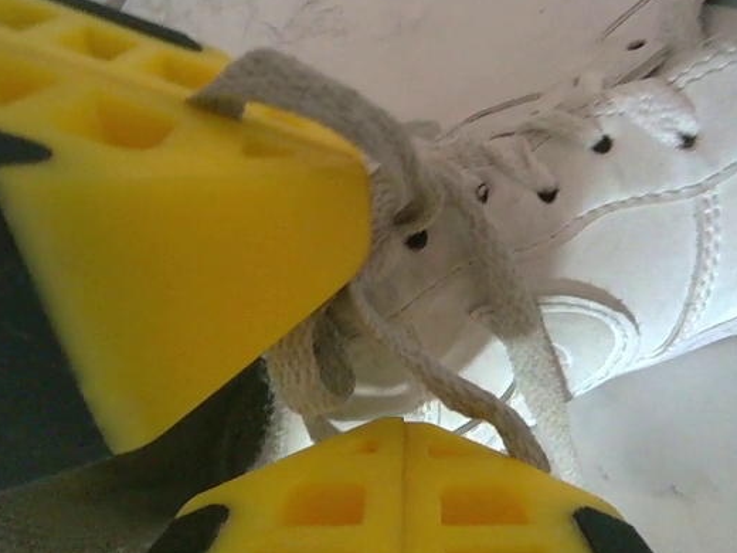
need to line up on the shoe at 664,196, how much each way
Answer: right: 1.8 inches; up: 1.5 inches
How much approach distance remains between the fingertips and the shoe at 664,196?
Answer: approximately 0.9 inches
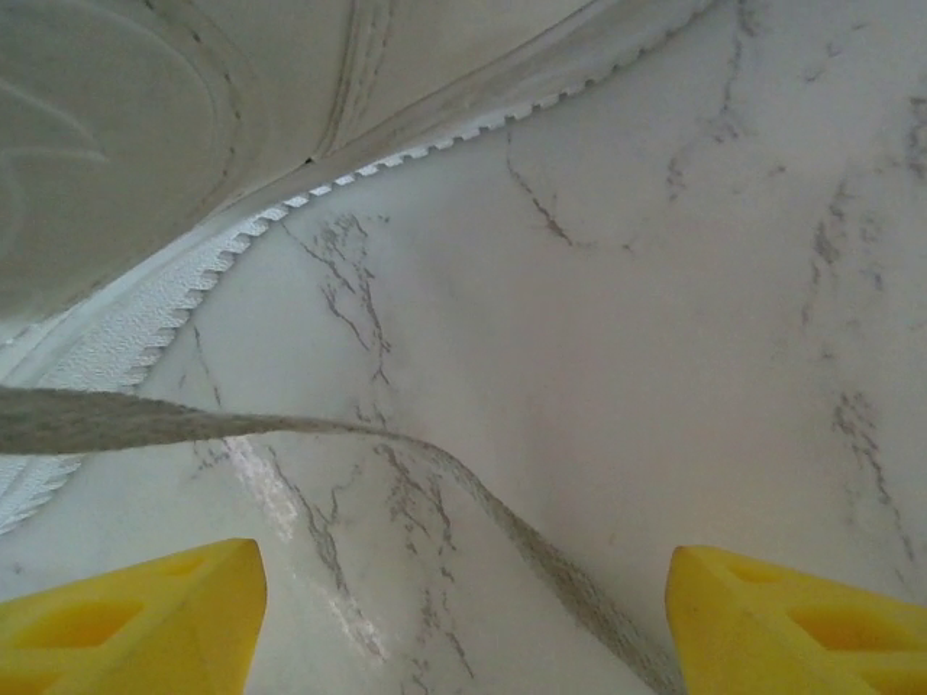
need to line up on the sole, how much each way
Answer: left: 3.0 inches; up: 1.0 inches
How much approach distance remains between the fingertips and the sole?
Answer: approximately 1.3 inches
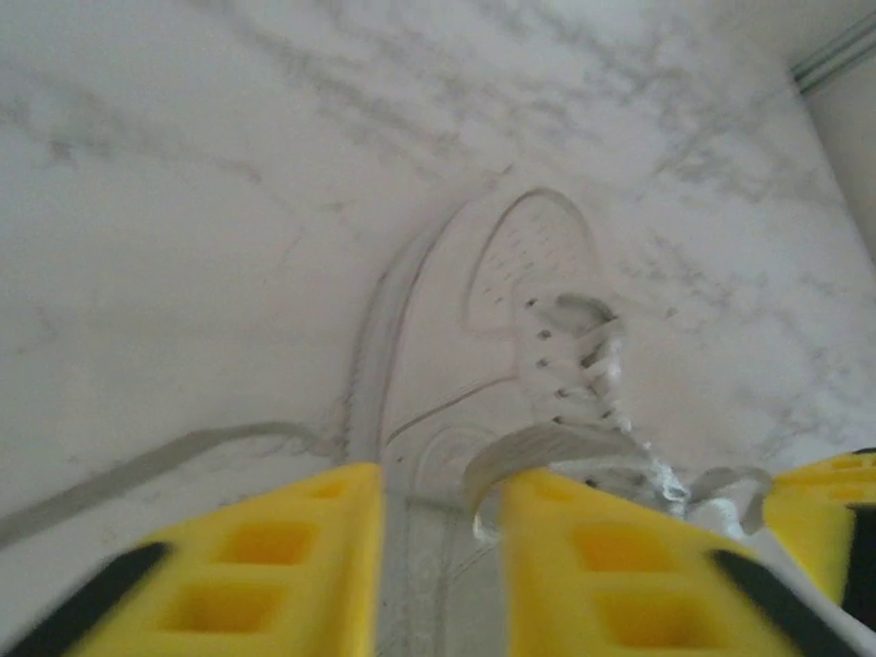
How much approach distance remains between the fingertips and the shoe at 485,345?
Answer: approximately 3.8 inches
